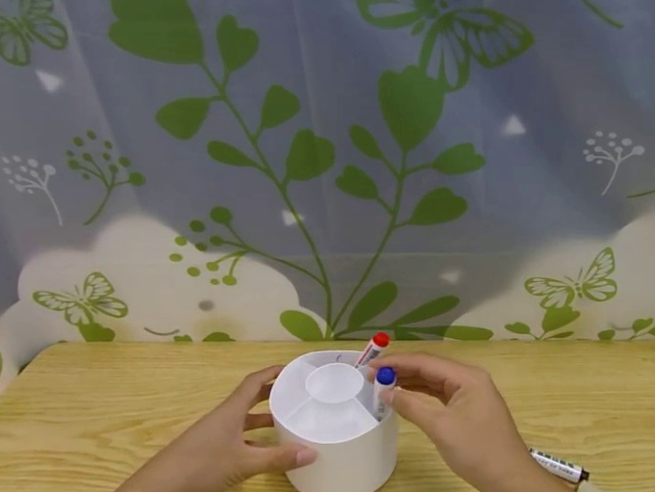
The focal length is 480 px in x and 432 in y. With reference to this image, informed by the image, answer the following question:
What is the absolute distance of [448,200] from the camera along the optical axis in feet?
1.633

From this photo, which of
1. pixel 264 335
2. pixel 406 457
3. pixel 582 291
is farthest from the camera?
pixel 264 335

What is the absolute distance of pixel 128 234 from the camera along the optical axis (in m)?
0.583

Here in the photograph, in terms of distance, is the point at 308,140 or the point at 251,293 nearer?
the point at 308,140

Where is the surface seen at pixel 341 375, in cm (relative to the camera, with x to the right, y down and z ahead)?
(1.3, 13.4, 45.0)

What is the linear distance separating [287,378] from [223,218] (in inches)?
8.23

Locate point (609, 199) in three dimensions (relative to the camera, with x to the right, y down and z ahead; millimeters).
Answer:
(312, -58, 502)

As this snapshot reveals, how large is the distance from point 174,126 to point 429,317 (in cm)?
38.2

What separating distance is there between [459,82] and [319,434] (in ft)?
1.224

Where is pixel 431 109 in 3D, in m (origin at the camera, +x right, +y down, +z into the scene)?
(0.099, -0.144, 0.452)

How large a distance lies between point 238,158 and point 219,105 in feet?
0.195

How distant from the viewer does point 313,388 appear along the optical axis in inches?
17.08

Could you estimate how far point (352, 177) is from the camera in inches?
19.70

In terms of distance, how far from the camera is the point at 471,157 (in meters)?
0.473

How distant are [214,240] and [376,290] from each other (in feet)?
0.655

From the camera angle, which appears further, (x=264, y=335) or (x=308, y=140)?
(x=264, y=335)

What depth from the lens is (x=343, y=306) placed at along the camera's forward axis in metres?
0.614

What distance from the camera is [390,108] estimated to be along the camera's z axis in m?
0.450

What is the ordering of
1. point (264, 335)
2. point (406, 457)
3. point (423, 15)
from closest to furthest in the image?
point (423, 15)
point (406, 457)
point (264, 335)

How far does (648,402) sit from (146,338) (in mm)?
634

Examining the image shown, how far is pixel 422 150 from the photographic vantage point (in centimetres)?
47.0

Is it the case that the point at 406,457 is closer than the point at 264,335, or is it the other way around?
the point at 406,457

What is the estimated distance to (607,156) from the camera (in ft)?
1.546
